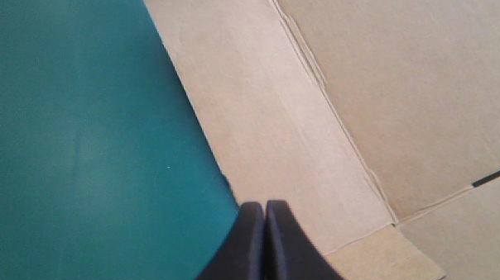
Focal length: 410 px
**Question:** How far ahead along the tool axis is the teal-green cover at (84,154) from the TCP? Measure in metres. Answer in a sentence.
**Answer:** Measured along the approach axis, the fingertips are short of the teal-green cover at (84,154) by 0.230 m.

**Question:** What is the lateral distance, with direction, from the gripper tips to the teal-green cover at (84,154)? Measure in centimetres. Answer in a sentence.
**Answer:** The TCP must translate sideways to align with the teal-green cover at (84,154), by 15.6 cm to the left.

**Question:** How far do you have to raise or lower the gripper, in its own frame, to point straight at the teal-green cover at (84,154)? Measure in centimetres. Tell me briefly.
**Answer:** It's 8.1 cm down.

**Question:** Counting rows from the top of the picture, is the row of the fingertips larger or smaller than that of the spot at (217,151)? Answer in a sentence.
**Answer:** The row number is larger for the fingertips.

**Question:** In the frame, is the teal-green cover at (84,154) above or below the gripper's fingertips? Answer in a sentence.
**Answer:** The teal-green cover at (84,154) appears above the gripper's fingertips in the frame.

